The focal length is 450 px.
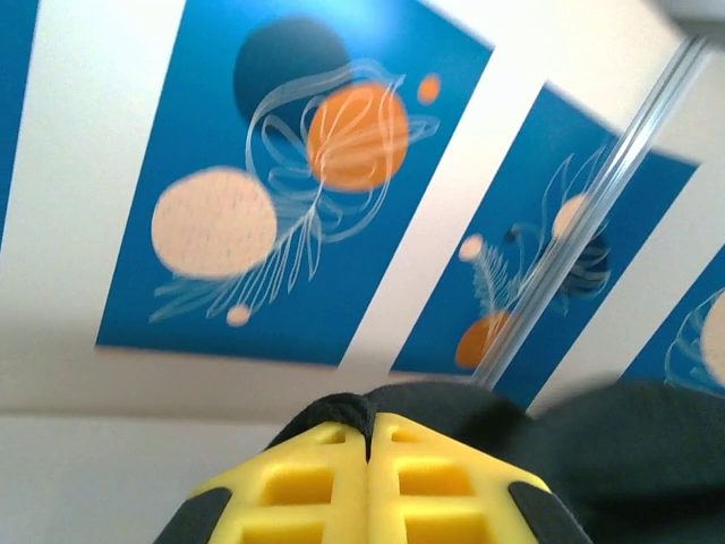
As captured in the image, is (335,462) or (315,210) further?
(315,210)

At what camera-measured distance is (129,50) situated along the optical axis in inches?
19.19

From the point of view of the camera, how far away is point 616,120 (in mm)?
840

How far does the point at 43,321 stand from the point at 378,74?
56.6 cm

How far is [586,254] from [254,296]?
0.677 metres

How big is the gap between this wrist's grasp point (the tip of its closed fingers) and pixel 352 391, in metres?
0.851

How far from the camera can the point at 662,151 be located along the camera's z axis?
832mm

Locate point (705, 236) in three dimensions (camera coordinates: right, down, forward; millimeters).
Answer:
(585, -60, 755)

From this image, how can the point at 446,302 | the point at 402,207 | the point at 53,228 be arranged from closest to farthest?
1. the point at 53,228
2. the point at 402,207
3. the point at 446,302

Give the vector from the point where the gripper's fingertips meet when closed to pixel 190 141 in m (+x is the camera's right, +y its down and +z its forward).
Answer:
(-0.219, -0.199, 0.466)

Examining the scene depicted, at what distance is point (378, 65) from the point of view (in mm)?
608

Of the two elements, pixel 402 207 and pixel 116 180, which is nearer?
pixel 116 180

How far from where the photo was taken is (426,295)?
86.7 cm

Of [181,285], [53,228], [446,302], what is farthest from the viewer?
[446,302]

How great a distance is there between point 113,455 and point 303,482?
2.346ft

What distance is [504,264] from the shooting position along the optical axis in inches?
35.99

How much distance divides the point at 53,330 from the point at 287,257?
336 millimetres

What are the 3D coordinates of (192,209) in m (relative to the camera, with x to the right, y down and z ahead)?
(-0.232, -0.084, 0.602)

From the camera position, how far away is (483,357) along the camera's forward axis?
1.046 metres

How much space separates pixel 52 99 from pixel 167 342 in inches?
14.32

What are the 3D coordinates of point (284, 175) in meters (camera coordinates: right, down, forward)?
(-0.111, -0.136, 0.632)

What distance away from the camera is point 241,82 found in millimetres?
549

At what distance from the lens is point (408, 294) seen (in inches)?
33.27

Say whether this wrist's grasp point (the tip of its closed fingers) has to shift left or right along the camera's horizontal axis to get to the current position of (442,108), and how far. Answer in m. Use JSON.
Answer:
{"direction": "right", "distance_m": 0.120}

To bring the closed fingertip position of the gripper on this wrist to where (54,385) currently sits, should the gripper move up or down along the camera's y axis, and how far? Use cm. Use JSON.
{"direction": "down", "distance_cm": 13.3}

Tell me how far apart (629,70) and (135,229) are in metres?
0.863

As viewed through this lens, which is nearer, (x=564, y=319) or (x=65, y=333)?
(x=65, y=333)
